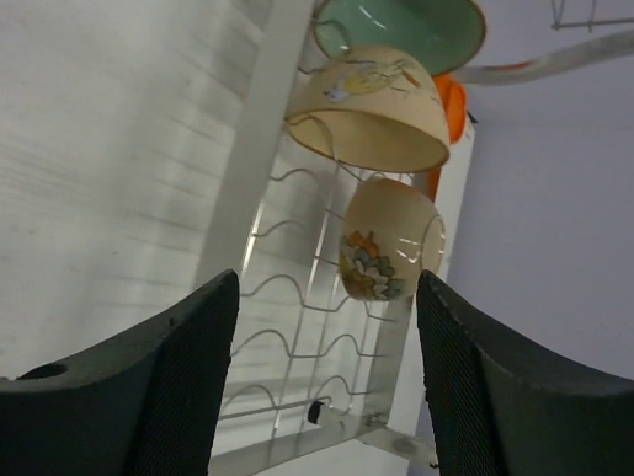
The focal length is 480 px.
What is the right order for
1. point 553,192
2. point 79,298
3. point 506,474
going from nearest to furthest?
point 506,474, point 79,298, point 553,192

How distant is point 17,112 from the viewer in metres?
0.22

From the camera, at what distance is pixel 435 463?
1.418ft

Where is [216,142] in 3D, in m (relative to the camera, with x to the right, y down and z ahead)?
(-0.068, -0.065, 0.329)

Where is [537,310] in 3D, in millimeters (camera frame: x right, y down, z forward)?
(384, 126, 812)

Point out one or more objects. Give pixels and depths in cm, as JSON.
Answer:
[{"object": "painted bird", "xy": [358, 84], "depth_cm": 28.0}]

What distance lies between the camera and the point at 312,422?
49.9 centimetres

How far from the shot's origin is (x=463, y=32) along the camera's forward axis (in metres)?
0.33

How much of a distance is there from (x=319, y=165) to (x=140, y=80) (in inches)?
7.78

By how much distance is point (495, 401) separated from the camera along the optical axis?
7.4cm

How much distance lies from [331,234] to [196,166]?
7.51 inches

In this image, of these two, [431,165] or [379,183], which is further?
[379,183]

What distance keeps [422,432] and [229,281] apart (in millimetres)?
825

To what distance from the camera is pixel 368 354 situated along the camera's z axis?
58.9cm

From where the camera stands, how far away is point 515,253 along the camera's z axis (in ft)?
2.78

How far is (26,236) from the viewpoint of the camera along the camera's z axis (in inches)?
9.29

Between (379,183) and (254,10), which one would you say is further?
(379,183)

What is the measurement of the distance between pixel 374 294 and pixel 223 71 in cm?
20.9
